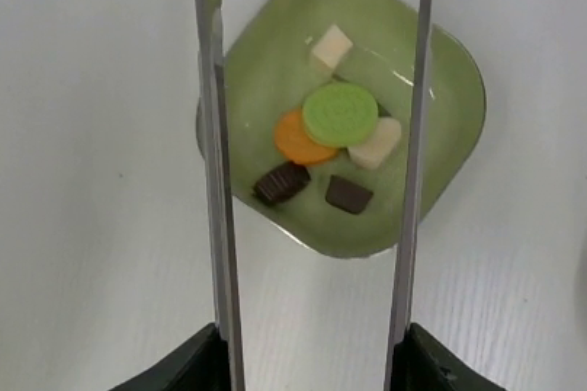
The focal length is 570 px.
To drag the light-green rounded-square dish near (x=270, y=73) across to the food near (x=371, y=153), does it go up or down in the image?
Down
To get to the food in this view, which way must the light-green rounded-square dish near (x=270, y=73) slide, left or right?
Right
